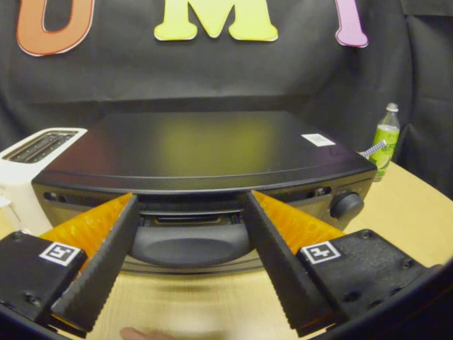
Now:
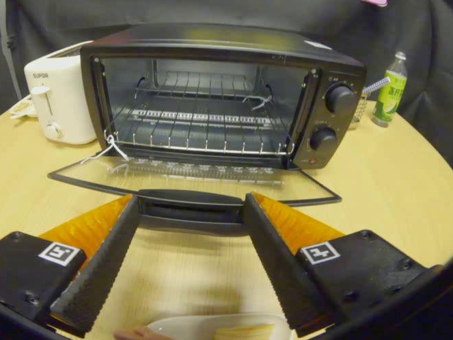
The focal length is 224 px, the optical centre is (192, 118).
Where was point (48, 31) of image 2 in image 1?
[11, 102]
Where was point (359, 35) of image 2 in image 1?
[342, 85]
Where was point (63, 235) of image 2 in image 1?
on the gripper
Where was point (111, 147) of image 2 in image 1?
hidden
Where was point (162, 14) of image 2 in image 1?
[131, 87]
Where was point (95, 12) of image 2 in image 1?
[58, 83]
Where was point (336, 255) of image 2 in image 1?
on the gripper
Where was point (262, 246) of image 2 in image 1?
on the gripper
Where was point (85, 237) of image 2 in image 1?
on the gripper
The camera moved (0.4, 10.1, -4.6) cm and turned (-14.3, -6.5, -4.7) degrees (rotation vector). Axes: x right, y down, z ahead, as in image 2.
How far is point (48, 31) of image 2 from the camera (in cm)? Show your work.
In image 1: (11, 102)
Lens distortion: too large to triangulate
Estimated depth ≈ 58.5 cm
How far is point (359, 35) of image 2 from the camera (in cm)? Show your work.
In image 1: (342, 85)
Lens distortion: too large to triangulate
Estimated depth ≈ 53.7 cm
